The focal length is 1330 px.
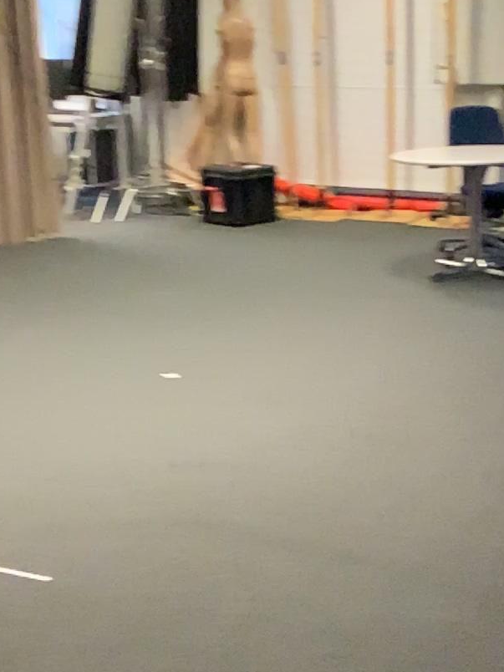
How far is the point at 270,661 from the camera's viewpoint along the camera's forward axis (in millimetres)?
3208

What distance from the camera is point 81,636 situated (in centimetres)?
336

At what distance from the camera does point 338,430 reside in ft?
16.2

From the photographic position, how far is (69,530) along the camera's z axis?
13.3 feet
